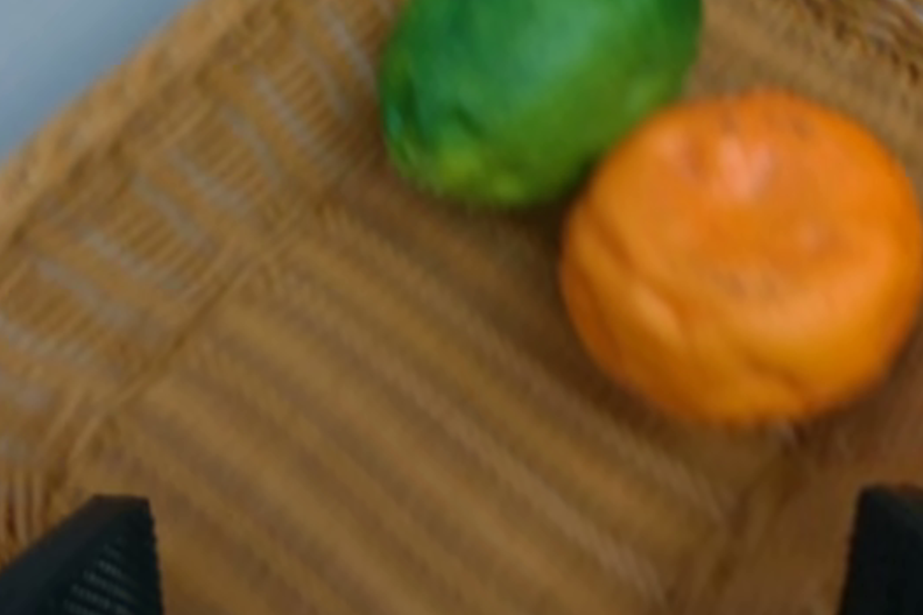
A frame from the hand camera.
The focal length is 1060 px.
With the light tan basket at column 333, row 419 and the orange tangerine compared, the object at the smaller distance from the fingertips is the orange tangerine.
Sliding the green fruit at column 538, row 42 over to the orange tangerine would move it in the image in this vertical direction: down.
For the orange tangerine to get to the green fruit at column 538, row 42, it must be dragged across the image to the left.
